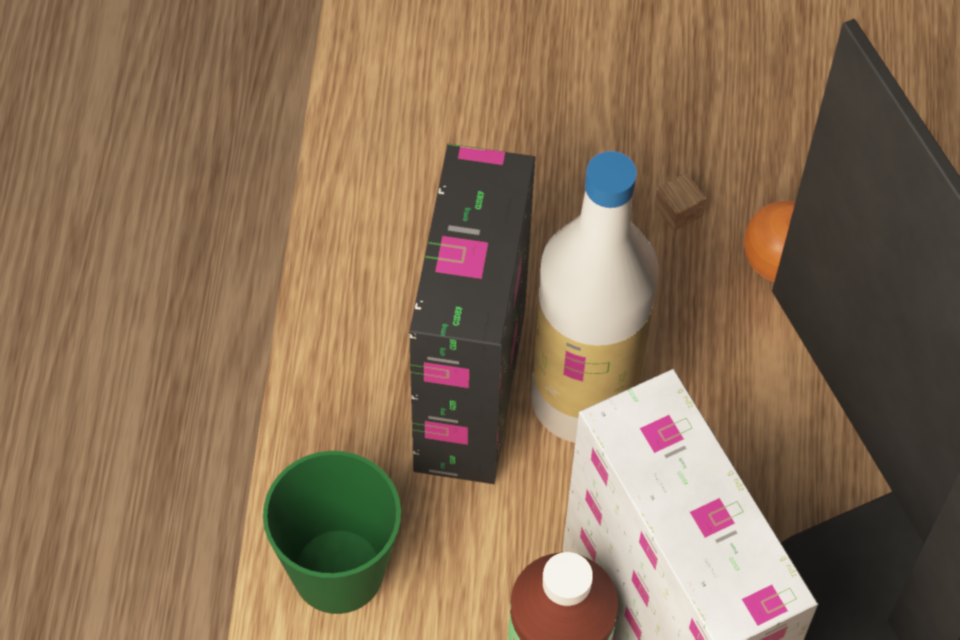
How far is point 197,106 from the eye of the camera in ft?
8.604

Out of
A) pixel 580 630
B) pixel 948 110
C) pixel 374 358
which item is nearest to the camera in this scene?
pixel 580 630

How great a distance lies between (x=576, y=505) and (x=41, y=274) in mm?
1201

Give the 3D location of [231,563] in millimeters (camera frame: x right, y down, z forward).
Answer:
(-261, 255, 2351)

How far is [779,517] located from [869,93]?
385 mm

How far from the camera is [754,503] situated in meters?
1.330

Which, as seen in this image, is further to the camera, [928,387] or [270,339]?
[270,339]

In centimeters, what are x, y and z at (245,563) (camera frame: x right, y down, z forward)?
(-16.2, 16.8, 154.4)

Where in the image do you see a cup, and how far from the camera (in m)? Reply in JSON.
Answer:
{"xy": [333, 528], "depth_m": 1.549}

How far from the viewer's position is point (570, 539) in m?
1.516

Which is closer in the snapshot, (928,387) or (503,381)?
(928,387)

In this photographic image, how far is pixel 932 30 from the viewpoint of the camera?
5.793 ft

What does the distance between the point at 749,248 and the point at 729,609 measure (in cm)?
40.0

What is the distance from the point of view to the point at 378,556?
4.724 feet

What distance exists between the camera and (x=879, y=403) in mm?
1456

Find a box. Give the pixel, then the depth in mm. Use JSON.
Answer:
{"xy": [470, 312], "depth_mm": 1399}

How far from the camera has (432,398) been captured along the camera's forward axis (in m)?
1.470

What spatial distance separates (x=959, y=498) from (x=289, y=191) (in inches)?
53.87

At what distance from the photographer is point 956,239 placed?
1254 mm
